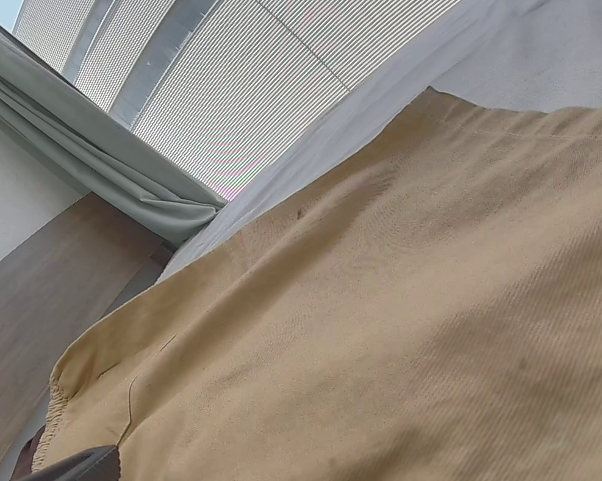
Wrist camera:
| the point at 203,353 camera depth | 159 mm. |
| distance from camera to the point at 286,288 | 169 mm. |
| distance the point at 185,126 to the point at 240,468 | 1252 mm. |
| farther item, the point at 27,140 vs the point at 240,468 | The point at 27,140. |
